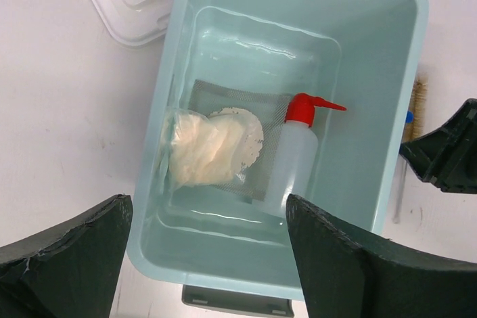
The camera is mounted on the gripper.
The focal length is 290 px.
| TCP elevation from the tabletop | 23.0 cm |
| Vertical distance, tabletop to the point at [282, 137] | 4.4 cm |
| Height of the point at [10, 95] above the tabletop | 0.0 cm |
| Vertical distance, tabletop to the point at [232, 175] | 4.2 cm |
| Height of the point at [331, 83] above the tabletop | 3.2 cm |
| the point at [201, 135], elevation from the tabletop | 4.2 cm |
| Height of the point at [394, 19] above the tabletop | 12.7 cm |
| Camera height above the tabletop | 37.8 cm |
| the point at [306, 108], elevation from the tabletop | 4.2 cm |
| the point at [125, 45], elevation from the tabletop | 0.0 cm |
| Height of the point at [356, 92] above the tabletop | 8.5 cm |
